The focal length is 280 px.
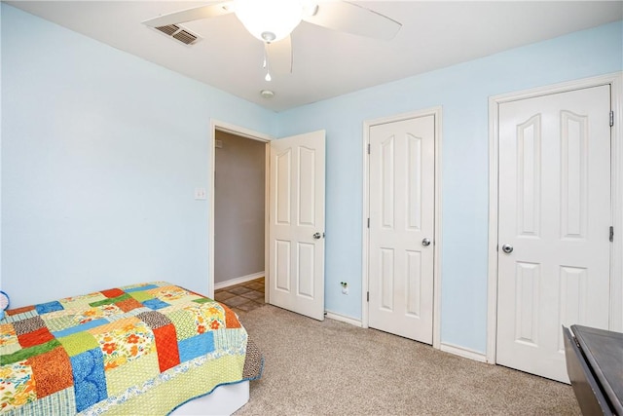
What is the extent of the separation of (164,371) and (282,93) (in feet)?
8.34

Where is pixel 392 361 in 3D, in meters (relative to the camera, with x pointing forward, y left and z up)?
(2.18, -0.63, -1.19)

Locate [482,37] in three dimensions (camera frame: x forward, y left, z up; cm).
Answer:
(193, -117, 116)

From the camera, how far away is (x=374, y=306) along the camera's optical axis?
2764 mm

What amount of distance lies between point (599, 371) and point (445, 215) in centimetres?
158

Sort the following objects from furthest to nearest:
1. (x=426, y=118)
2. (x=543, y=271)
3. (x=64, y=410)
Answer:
(x=426, y=118), (x=543, y=271), (x=64, y=410)

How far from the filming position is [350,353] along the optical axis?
2.31 m

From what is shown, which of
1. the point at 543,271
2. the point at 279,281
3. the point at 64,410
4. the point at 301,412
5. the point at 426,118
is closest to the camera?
the point at 64,410

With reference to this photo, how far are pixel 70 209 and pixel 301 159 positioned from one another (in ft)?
6.66

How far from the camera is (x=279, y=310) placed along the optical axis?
3264mm

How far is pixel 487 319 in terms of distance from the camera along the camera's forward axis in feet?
7.15

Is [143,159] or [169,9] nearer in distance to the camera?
[169,9]

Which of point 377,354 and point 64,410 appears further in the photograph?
point 377,354

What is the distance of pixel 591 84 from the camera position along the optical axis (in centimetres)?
183

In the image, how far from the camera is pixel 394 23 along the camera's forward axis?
3.98 ft

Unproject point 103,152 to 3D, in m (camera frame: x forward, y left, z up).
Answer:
(2.06, 1.52, 0.41)

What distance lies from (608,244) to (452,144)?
1.18 meters

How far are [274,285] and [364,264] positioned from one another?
1215 millimetres

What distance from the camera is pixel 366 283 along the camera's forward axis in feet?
9.21

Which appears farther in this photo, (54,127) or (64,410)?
(54,127)

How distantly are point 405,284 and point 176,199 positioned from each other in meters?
2.20

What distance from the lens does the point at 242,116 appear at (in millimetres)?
3084

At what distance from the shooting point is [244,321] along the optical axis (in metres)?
2.94
